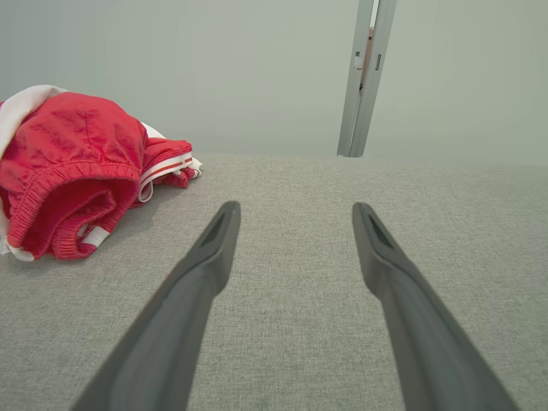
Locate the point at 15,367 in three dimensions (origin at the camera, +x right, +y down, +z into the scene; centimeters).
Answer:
(-16.7, 10.5, 18.0)

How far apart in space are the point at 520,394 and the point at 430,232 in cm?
15.0

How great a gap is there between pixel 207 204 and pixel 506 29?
2.516 ft

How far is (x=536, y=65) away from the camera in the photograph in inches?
23.96

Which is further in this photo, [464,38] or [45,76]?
[45,76]

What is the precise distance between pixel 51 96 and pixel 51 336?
23.6 cm

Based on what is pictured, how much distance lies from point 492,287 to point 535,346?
5.0 centimetres

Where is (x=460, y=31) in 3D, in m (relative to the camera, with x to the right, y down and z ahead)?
(0.421, -0.395, 0.580)

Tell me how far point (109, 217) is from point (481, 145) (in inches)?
34.84

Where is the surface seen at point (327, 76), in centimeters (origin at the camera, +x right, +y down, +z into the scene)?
(12.8, -31.0, 64.8)

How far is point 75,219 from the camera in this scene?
24.2 centimetres

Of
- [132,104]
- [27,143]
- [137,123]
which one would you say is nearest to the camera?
[27,143]

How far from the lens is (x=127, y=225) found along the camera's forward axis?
289 millimetres

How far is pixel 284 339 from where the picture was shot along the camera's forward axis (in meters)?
0.196

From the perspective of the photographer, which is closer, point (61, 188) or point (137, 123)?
point (61, 188)

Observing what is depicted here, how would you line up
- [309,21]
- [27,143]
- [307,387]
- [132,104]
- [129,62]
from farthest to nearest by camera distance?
[132,104]
[129,62]
[309,21]
[27,143]
[307,387]

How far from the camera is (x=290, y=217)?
30.0 cm

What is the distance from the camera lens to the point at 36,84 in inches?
26.61

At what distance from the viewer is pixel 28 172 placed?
0.704 feet

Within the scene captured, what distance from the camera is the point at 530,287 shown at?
227 millimetres

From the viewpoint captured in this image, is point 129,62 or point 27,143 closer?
point 27,143

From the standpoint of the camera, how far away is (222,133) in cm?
73.6

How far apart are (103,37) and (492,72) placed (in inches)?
36.20
